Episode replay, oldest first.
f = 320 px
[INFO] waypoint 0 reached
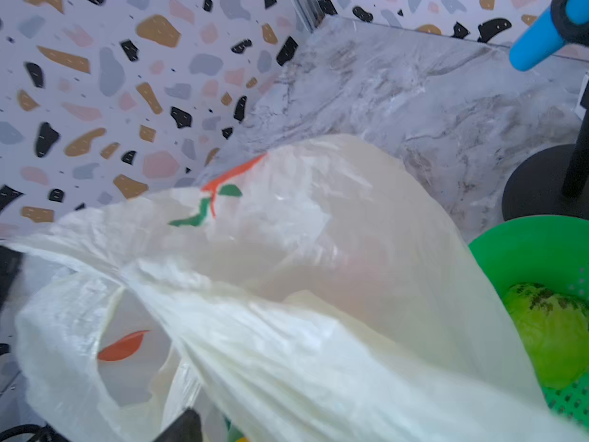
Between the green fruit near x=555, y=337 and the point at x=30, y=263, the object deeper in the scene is the point at x=30, y=263.
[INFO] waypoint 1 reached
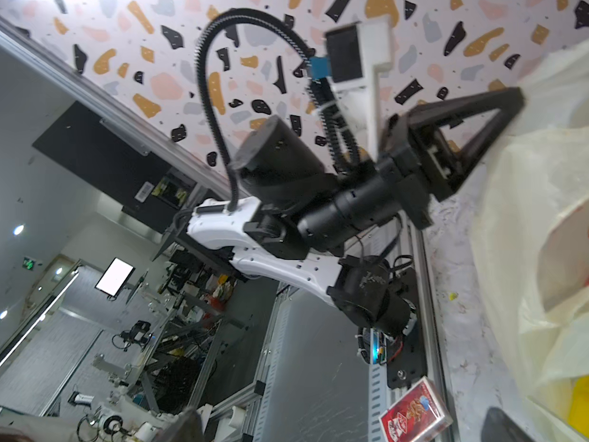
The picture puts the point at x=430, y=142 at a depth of 235 mm.
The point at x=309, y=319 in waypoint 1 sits 800 mm from the camera.
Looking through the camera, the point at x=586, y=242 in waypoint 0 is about 186 mm away.
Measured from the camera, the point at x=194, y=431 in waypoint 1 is 90 mm away.
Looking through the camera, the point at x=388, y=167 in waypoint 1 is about 221 mm away.
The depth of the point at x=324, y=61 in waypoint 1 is 238 mm.
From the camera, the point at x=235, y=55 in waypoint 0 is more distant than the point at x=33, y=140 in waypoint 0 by 104 mm.
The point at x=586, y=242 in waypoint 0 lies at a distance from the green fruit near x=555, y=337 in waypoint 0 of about 64 mm.
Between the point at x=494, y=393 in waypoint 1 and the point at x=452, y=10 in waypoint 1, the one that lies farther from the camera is the point at x=452, y=10 in waypoint 1.
